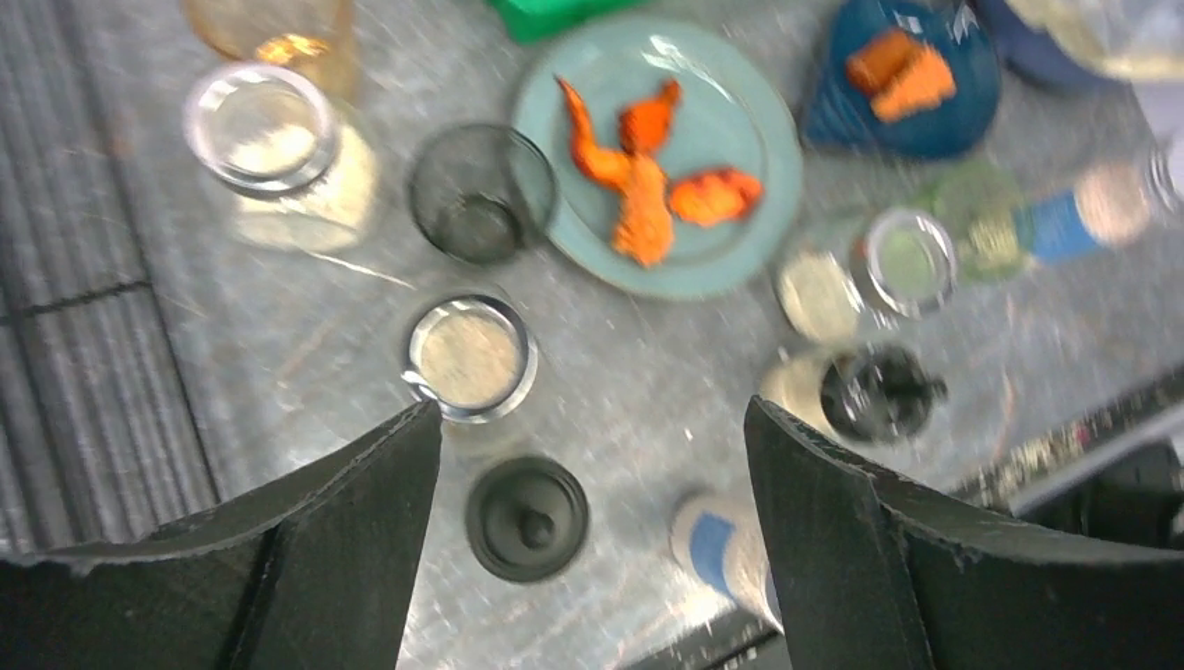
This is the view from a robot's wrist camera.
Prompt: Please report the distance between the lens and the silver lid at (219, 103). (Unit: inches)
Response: 11.7

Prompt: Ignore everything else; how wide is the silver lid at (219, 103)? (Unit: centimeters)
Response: 7.3

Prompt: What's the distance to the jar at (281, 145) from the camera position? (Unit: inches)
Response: 12.0

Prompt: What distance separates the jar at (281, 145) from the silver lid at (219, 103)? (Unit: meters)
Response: 0.034

